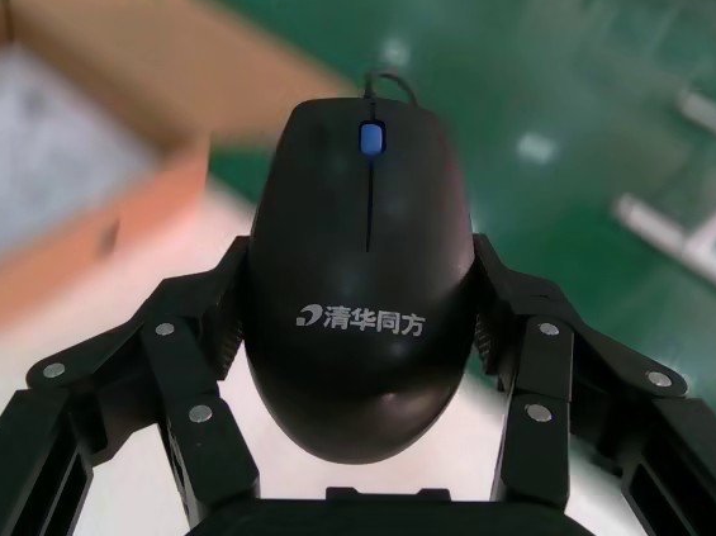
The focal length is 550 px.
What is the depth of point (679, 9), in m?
2.951
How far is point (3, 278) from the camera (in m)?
0.293
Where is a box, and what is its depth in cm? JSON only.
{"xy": [194, 80], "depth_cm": 43.5}
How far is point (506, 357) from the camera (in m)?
0.124
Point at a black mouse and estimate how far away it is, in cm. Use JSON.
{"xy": [359, 319], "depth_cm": 12.1}
